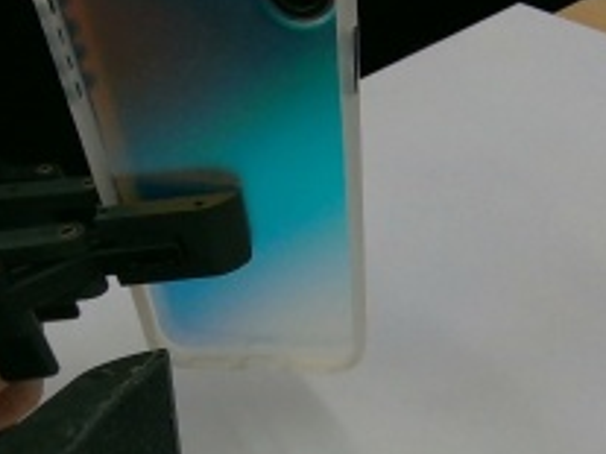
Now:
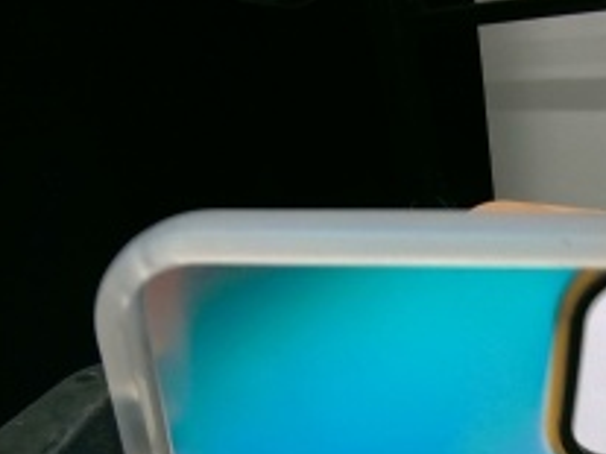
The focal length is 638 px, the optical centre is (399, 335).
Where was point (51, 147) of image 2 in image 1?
out of view
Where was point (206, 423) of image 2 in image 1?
moved
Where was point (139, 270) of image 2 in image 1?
moved
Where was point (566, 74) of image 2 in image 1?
out of view
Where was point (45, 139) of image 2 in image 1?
out of view
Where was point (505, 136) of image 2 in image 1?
out of view
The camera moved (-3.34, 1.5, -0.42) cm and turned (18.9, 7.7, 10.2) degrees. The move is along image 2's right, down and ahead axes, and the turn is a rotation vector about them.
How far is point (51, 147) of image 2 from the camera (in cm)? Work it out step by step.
In image 1: out of view, so can't triangulate
Depth by eye: about 104.3 cm
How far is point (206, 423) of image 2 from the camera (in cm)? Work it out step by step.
In image 1: it moved, so can't triangulate
Depth by eye: about 6.8 cm
